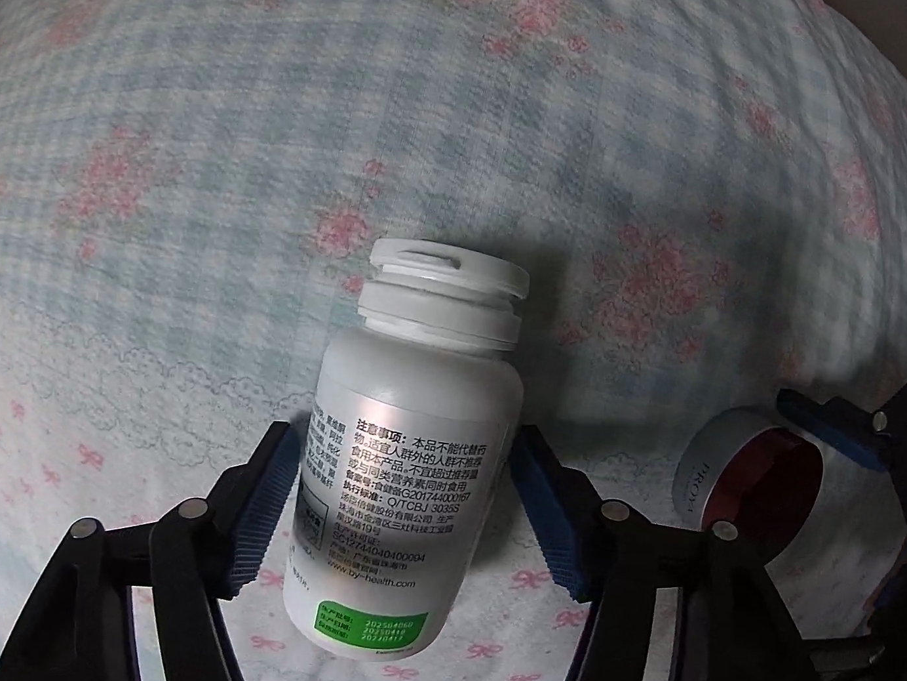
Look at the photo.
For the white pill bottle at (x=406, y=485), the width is 4.4 centimeters.
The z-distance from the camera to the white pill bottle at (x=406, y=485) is 7.4 centimeters.
